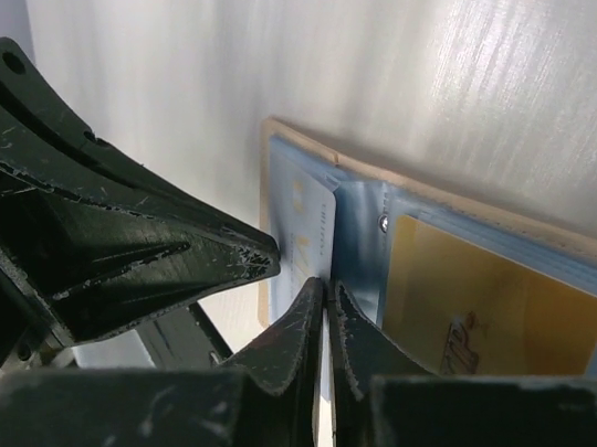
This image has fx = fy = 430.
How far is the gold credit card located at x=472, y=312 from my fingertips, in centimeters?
5 cm
